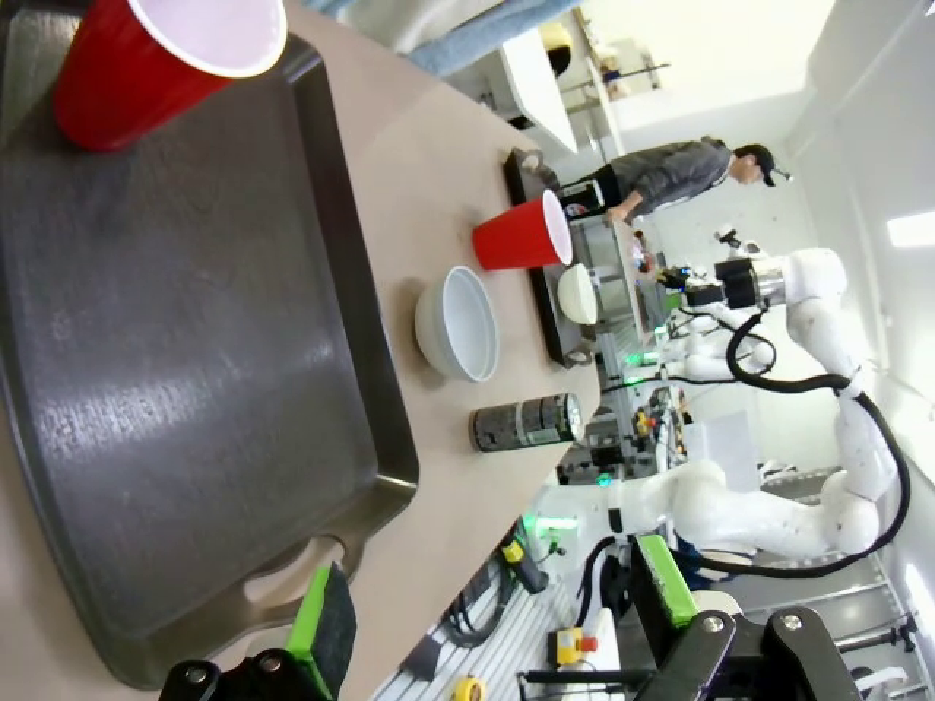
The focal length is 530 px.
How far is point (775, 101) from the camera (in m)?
3.09
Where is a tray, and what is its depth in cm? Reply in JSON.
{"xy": [209, 419], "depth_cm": 29.0}
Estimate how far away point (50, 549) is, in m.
0.17
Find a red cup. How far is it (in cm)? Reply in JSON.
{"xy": [531, 237], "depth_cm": 57.7}
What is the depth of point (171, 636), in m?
0.23
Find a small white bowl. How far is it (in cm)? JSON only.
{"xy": [465, 310], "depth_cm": 53.3}
